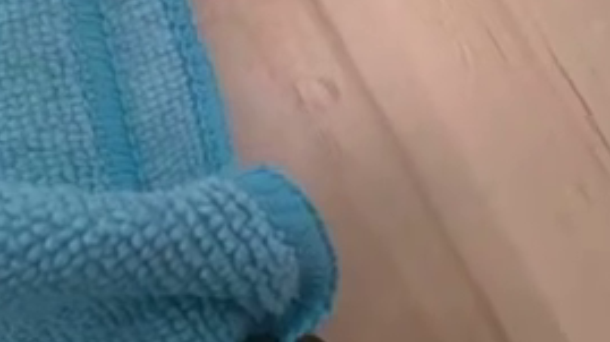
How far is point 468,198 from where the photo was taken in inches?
4.83

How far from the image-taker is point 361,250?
0.119 metres

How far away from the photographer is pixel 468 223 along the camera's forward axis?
0.122 m

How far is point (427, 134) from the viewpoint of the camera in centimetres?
12.3

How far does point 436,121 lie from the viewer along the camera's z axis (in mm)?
124

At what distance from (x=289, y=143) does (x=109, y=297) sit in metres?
0.038

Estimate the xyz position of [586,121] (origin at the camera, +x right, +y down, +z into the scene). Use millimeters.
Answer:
(45, -8, 128)

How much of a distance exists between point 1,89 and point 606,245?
0.327ft

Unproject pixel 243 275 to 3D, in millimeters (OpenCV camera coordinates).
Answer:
(-9, 15, 105)

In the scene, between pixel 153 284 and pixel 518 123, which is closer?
pixel 153 284

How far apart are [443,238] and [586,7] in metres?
0.045

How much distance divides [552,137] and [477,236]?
0.067 feet

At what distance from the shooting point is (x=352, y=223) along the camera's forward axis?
11.9 cm

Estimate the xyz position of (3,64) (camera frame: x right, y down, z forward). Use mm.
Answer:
(-48, -17, 112)

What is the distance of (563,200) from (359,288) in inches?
1.42

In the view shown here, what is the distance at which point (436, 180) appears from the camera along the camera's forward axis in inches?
4.82

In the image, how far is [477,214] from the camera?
12.3 centimetres

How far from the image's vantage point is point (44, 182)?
110mm

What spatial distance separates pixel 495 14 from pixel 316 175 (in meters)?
0.040
